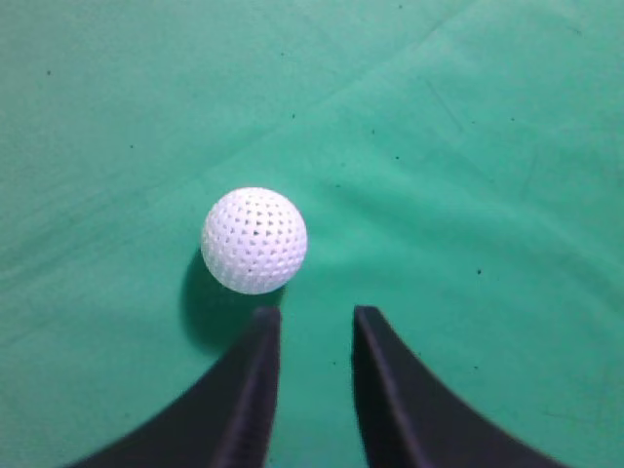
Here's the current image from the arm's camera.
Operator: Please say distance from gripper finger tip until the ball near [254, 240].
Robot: 5.6cm.
